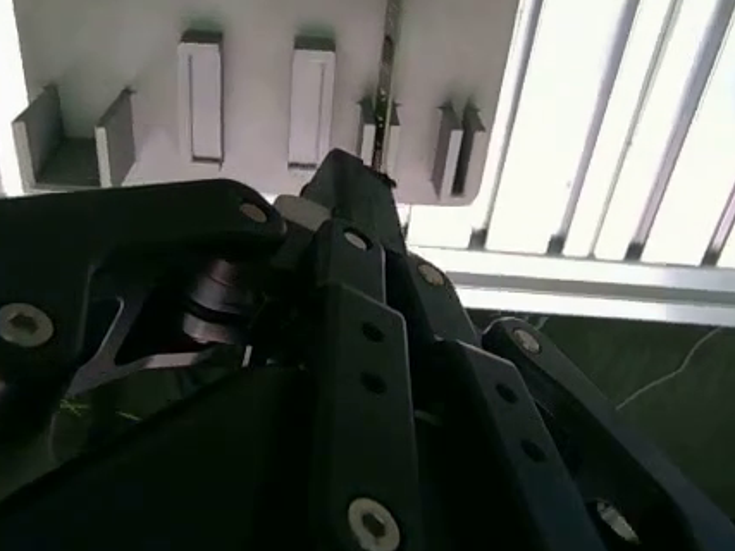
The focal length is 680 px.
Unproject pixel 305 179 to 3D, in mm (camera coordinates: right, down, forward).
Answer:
(-29, -45, 316)

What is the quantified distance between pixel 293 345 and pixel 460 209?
245 mm

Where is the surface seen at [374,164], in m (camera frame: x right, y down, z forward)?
(0.003, -0.047, 0.290)

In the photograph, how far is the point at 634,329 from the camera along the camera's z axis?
1.493 metres

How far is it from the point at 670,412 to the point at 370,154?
4.873 ft

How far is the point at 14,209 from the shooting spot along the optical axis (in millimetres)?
84

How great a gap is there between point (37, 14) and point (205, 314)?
222 millimetres

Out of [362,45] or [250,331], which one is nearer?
[250,331]

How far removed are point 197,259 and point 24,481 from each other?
0.044 metres

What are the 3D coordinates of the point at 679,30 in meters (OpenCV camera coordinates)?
(0.131, -0.104, 0.292)

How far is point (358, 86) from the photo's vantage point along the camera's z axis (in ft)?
0.956

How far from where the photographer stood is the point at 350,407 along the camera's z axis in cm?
8.0

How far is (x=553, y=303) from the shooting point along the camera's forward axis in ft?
1.220

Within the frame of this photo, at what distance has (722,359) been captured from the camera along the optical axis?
4.892ft

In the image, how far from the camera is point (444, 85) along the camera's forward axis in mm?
294

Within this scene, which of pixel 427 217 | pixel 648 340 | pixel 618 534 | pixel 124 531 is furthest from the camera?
pixel 648 340

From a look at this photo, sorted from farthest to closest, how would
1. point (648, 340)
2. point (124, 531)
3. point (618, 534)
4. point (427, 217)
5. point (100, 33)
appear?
point (648, 340) → point (427, 217) → point (100, 33) → point (618, 534) → point (124, 531)

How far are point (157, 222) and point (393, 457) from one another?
0.049 m

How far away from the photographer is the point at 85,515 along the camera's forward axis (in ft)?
0.200

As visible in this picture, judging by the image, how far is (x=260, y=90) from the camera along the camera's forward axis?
0.289 metres

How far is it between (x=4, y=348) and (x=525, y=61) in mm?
271

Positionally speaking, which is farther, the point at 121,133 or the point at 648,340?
the point at 648,340

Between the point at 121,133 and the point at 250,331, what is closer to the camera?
the point at 250,331
